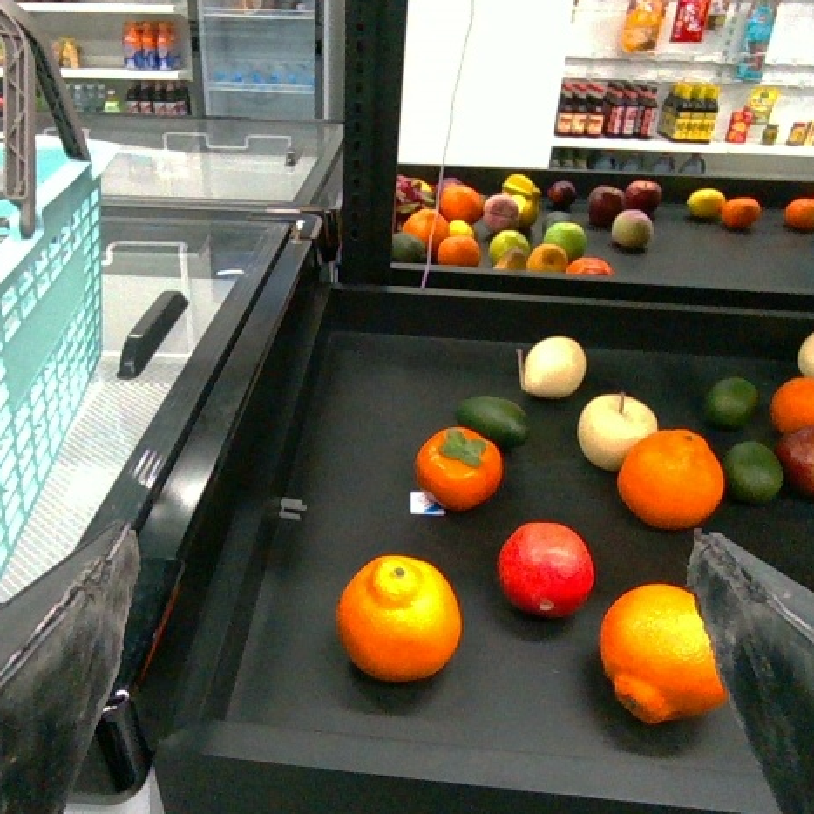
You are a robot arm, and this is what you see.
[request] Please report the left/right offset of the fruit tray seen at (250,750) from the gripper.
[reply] Left 6.9 centimeters.
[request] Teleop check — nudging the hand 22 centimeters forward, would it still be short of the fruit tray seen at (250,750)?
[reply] No.
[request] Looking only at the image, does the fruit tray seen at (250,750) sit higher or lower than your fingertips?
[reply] Lower.
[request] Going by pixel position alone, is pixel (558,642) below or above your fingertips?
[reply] Below.
